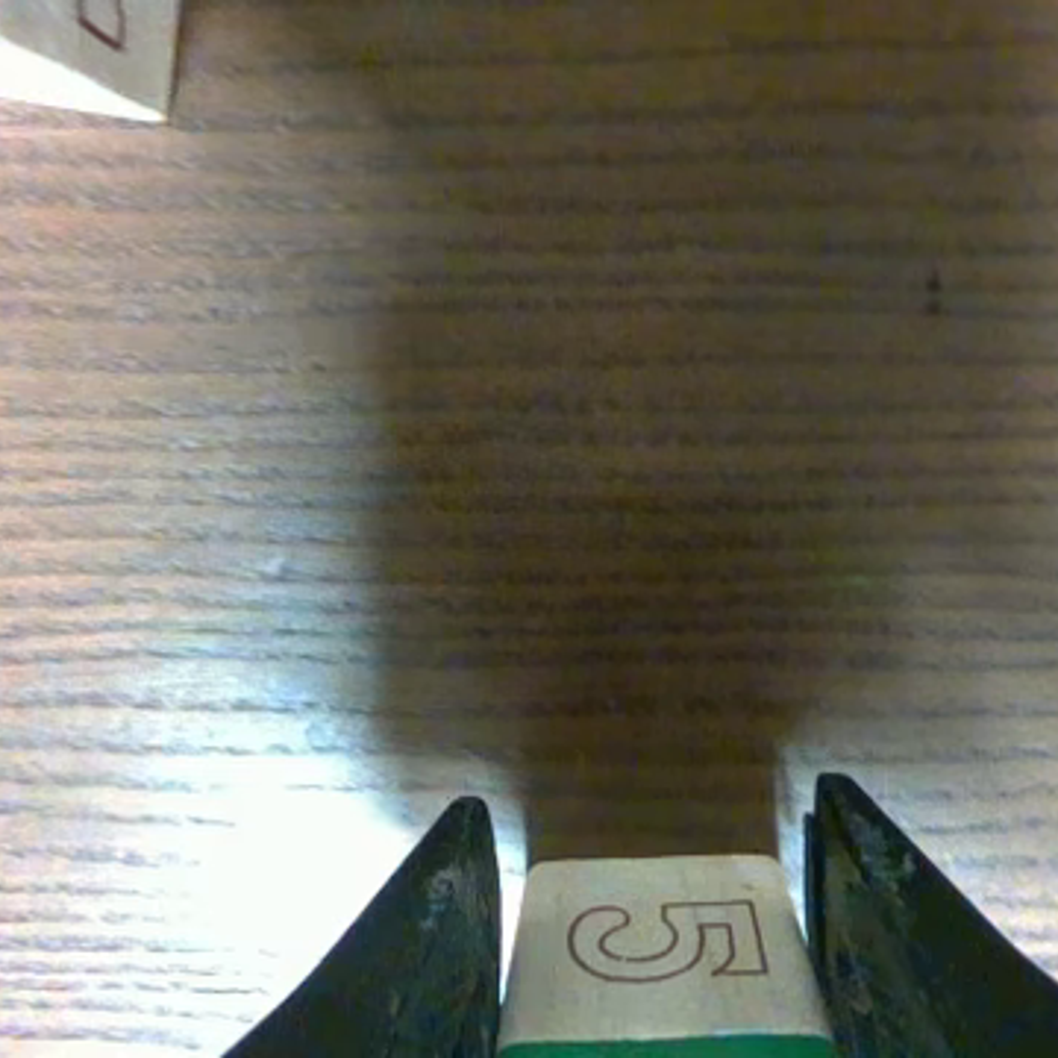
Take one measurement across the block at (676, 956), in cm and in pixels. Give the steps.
Real size ≈ 2.5 cm
Edge pixels: (515, 956), (806, 956)
Size in pixels = 806 - 515 = 291 px
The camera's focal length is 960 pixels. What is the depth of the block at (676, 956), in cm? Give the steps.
Depth = focal length · real size / size in pixels = 960 · 2.5 / 291 = 8.2 cm
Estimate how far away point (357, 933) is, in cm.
6.8
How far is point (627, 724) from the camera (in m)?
0.110
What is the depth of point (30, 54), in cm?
7.2
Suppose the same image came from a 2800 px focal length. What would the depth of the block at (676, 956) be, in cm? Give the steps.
Depth = focal length · real size / size in pixels = 2800 · 2.5 / 291 = 24.1 cm
